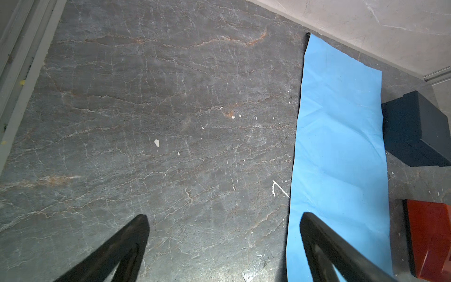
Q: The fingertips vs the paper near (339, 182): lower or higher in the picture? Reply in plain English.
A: The fingertips are lower in the picture.
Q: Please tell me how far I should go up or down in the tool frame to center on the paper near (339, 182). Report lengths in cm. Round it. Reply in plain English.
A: For the arm to point straight at the paper near (339, 182), its up/down shift in gripper coordinates is 14 cm down.
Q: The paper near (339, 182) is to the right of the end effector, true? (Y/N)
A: Y
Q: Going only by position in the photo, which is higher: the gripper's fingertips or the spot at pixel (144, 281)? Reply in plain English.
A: In the photo, the gripper's fingertips appear higher than the spot at pixel (144, 281).
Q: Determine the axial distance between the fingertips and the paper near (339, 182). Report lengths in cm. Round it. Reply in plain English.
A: The axial distance from the jaws to the paper near (339, 182) is 19 cm.
